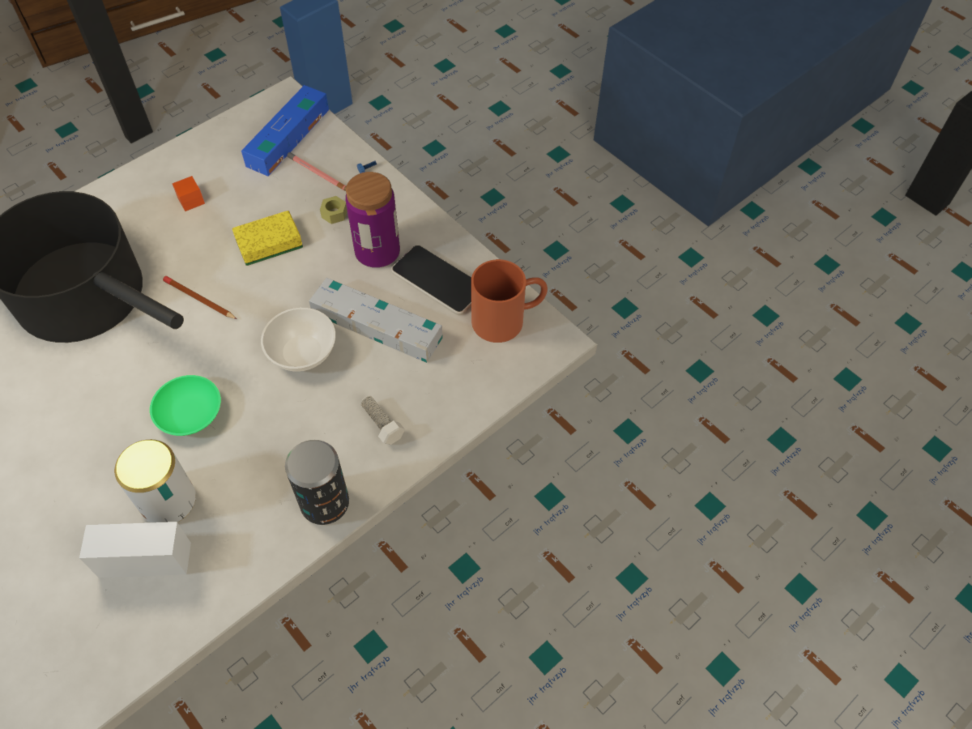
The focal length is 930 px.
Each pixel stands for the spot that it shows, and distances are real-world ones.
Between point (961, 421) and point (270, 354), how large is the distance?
1583 millimetres

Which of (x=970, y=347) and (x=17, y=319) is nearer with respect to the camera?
(x=17, y=319)

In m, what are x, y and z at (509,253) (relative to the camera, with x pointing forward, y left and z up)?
(2.352, -0.061, 0.280)

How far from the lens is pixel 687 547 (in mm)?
1928

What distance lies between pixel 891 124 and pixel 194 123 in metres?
1.961

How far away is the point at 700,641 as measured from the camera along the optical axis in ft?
5.979

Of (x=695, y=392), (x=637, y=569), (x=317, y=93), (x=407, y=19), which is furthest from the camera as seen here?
(x=407, y=19)

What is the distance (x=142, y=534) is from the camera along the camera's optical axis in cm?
114.3

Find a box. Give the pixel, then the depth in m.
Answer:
(285,130), 1.570 m

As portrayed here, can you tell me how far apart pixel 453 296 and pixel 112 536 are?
589 mm

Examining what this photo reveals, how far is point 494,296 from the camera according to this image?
141.4cm

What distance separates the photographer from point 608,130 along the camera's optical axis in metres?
2.492

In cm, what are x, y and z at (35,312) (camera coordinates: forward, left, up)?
(131.1, 63.7, 7.4)

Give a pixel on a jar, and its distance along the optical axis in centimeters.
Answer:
[373,219], 135.9 centimeters

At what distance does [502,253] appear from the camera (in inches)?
92.59

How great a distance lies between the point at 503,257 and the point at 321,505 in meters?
1.280

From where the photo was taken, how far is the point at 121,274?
4.450 ft

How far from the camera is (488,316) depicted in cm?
133.3

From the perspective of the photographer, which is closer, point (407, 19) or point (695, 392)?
point (695, 392)
